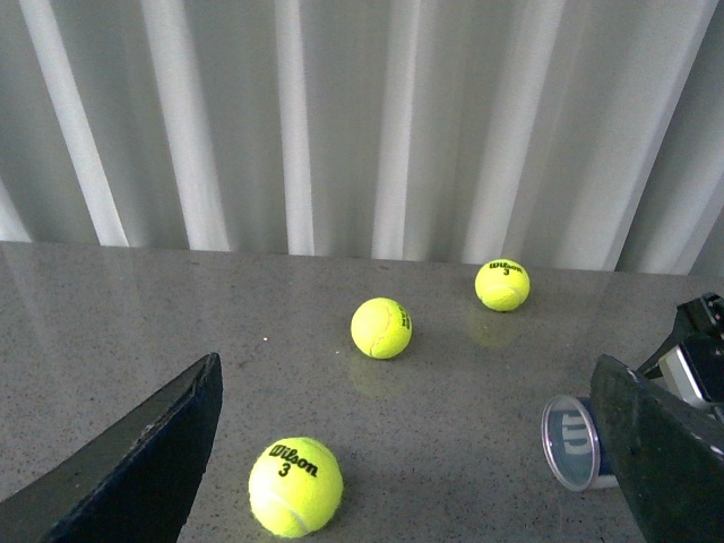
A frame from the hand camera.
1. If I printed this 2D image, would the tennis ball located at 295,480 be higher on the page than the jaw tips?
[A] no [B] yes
A
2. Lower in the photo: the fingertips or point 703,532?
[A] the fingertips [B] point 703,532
B
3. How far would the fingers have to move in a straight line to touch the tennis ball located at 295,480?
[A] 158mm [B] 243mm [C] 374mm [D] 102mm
B
